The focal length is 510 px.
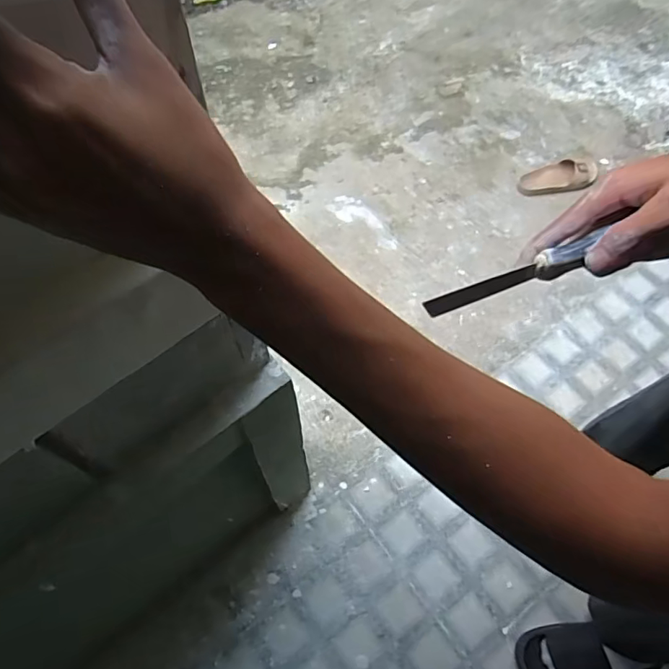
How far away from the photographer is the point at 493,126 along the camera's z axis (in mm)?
1676

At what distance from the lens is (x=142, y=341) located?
34.8 centimetres

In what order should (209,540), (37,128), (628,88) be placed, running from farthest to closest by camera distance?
(628,88), (209,540), (37,128)

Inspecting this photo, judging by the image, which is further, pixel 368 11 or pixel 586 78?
pixel 368 11

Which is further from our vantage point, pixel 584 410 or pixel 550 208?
pixel 550 208

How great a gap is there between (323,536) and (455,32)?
1.866 meters

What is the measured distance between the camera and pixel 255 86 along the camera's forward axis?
1.758 m

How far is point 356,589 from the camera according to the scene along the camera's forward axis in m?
0.961

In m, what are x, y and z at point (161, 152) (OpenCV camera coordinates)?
(-0.066, -0.069, 0.196)

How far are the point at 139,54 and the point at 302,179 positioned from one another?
1.398 metres

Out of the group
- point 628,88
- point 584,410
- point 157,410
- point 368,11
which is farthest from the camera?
point 368,11

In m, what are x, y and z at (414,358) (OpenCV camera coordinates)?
(0.037, 0.011, 0.234)

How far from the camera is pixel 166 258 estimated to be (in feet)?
0.752

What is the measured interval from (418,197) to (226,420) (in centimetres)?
114.0

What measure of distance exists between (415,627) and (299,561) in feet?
0.826

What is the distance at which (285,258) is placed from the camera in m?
0.225

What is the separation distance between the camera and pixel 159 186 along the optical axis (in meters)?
0.197

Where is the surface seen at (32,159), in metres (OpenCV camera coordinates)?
(-0.100, -0.058, 0.171)

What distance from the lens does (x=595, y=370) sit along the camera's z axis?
1205 mm

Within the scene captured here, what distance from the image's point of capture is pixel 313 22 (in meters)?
1.958

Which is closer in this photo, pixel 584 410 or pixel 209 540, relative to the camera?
pixel 209 540

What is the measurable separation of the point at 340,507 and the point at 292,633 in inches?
9.88

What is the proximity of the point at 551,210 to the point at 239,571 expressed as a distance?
1.261m
